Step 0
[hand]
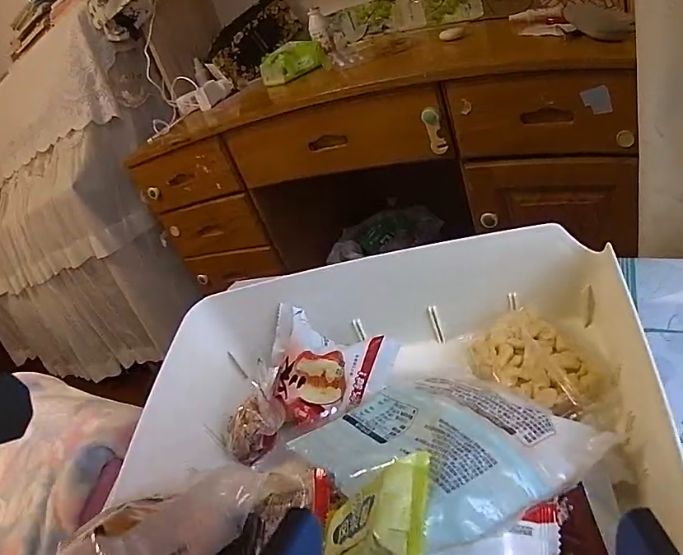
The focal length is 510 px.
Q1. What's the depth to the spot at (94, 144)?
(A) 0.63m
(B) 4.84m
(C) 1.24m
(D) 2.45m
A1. C

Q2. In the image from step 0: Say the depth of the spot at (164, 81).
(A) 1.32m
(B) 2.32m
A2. A

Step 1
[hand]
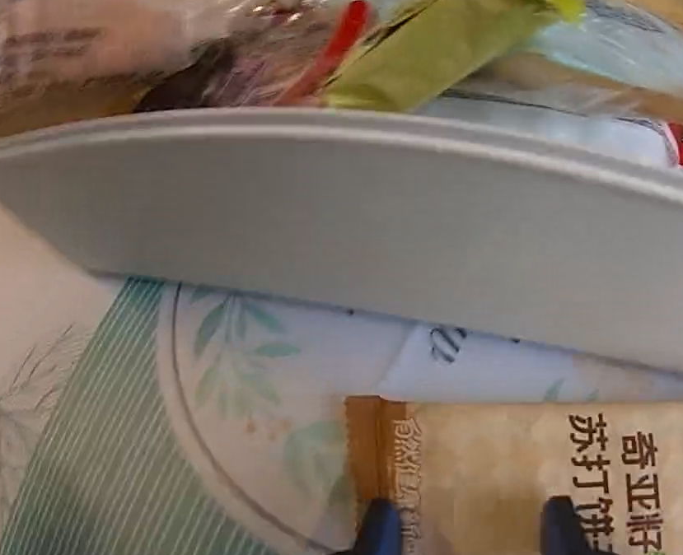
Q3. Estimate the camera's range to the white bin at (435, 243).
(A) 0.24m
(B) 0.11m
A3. B

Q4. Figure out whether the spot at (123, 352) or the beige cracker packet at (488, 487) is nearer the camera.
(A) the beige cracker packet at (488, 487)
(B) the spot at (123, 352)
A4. A

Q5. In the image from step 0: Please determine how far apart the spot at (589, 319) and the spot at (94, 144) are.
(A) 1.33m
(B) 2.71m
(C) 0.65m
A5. A

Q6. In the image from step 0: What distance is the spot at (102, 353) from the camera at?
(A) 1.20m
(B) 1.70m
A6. B

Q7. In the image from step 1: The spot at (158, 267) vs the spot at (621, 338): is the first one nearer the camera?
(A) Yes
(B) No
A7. B

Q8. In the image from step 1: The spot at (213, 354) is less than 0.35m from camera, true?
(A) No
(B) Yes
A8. B

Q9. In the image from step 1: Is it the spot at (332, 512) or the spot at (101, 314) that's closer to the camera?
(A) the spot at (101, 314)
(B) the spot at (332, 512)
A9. B

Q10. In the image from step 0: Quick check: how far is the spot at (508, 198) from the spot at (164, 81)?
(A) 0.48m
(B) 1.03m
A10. B

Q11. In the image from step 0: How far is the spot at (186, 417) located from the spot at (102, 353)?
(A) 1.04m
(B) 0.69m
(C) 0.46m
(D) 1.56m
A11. D

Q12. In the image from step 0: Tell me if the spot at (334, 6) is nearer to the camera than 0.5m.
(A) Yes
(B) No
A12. B

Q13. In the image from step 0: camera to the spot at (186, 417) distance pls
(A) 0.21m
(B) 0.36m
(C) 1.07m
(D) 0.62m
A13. B

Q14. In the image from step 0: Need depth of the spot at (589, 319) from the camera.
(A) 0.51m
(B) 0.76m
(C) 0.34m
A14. C

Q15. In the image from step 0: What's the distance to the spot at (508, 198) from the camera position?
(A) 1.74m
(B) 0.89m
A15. B

